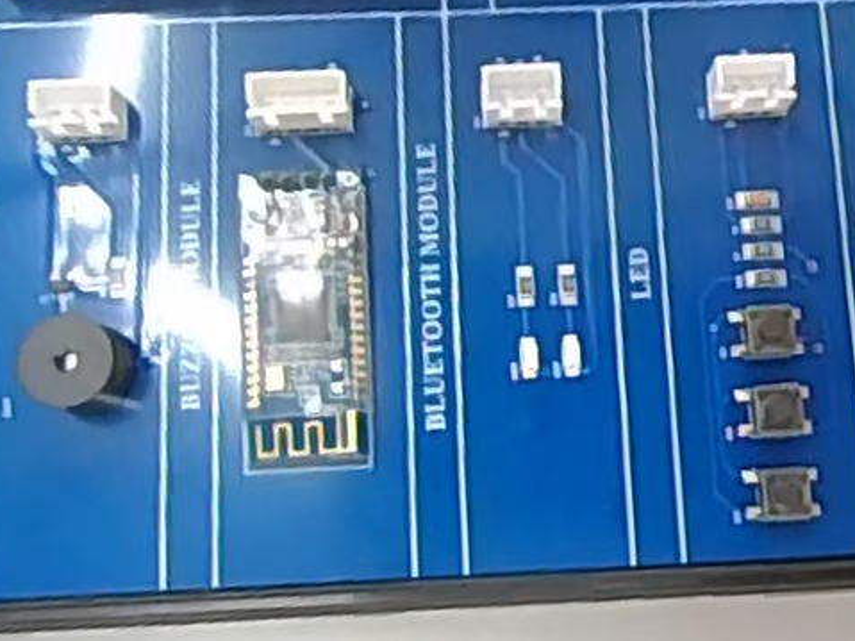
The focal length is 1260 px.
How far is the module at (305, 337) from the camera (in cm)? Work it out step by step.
Edge pixels: (301, 171), (310, 468)
Physical span ≈ 3.8 cm
Span in the image = √((310 - 301)² + (468 - 171)²) = 297 px
Depth = focal length × physical span / span in the image = 1260 × 3.8 / 297 = 16.1 cm
